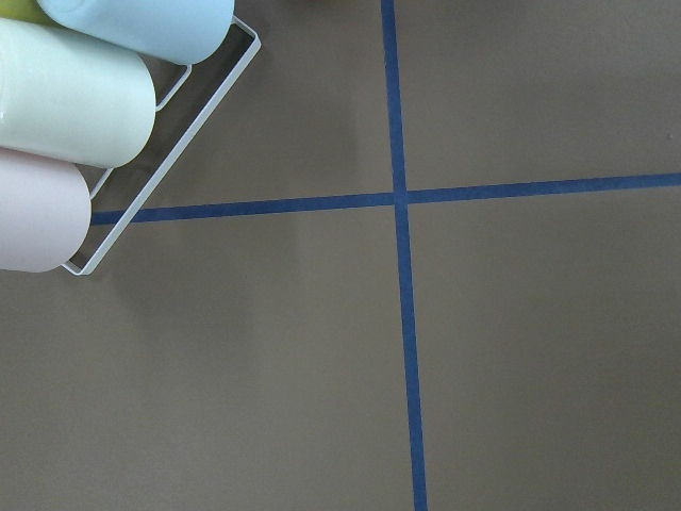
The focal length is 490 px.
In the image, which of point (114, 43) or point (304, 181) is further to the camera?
point (304, 181)

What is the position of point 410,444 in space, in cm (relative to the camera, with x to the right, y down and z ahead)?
(5.3, 14.1, 37.6)

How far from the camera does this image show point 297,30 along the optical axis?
1.240 feet

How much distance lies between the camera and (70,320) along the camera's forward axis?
38.2cm

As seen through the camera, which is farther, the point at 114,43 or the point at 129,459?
the point at 129,459

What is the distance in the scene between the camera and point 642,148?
373 millimetres

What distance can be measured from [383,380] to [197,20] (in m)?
0.271

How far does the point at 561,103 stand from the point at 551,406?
0.229m

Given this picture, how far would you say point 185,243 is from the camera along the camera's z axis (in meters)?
0.380

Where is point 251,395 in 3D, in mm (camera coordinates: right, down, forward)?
(-68, 105, 379)

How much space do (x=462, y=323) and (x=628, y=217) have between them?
14.8cm

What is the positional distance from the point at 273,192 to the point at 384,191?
8.4 centimetres

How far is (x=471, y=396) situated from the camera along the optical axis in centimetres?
37.5

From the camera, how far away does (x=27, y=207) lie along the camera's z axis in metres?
0.259

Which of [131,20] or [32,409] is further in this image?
[32,409]

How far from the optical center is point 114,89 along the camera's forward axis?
26.6 centimetres

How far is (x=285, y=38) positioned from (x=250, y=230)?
0.149 metres

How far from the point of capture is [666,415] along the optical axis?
1.220ft

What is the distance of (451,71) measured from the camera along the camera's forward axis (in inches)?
14.79

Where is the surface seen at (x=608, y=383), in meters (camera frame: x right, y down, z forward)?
(0.202, 0.095, 0.373)

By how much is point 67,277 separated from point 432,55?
0.327 meters
